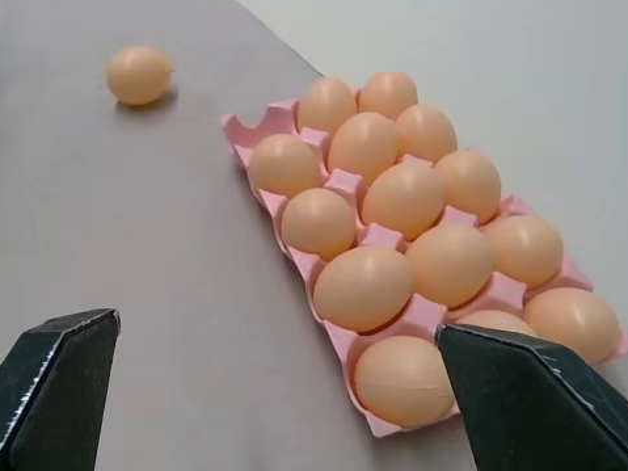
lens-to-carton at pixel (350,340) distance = 233 millimetres.
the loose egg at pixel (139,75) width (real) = 46 millimetres.
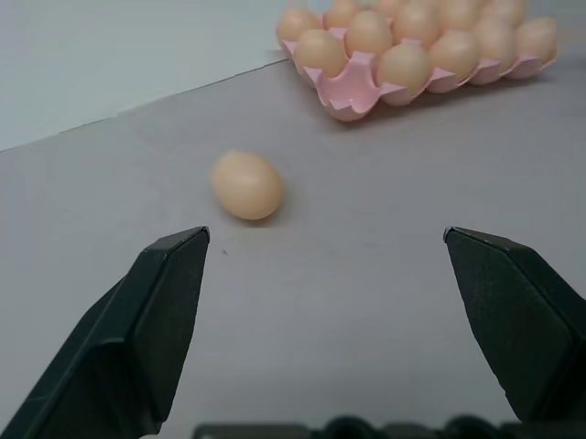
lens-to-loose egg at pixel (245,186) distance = 210 millimetres.
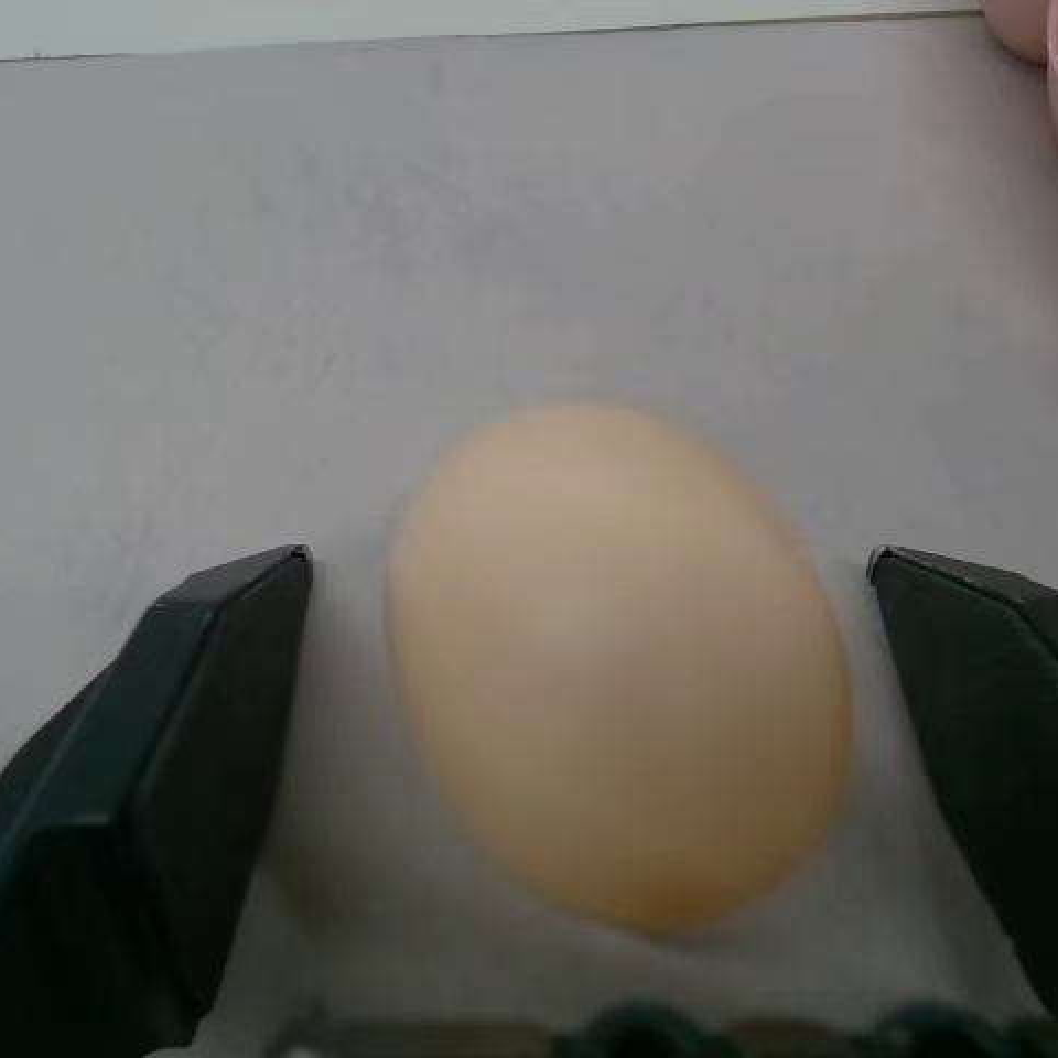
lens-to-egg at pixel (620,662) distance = 75 millimetres.
